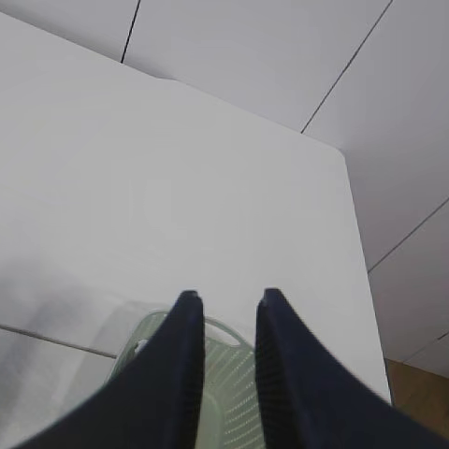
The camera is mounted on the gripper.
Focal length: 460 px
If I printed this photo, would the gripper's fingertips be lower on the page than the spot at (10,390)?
Nope.

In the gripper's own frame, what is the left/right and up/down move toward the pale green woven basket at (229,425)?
Right: 0.4 centimetres, then down: 33.9 centimetres.

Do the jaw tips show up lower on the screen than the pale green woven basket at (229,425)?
Nope.

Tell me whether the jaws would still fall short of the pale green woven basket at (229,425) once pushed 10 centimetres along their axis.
Yep.

